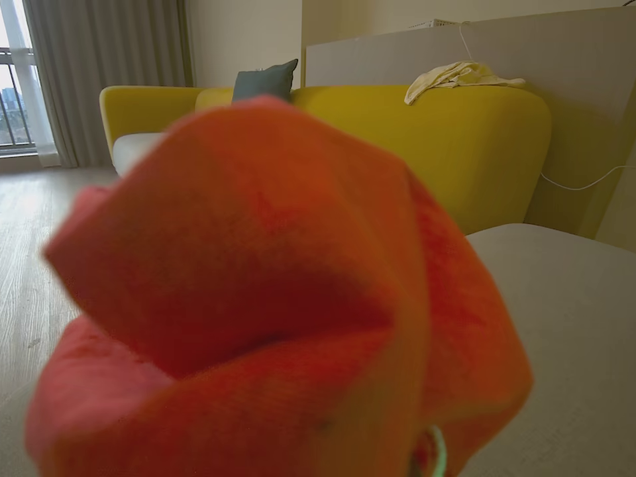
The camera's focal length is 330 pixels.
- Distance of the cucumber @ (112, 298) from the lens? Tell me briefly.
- I don't see any cucumber in this image.
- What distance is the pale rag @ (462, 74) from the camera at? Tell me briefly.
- Estimated at 0.94 m.
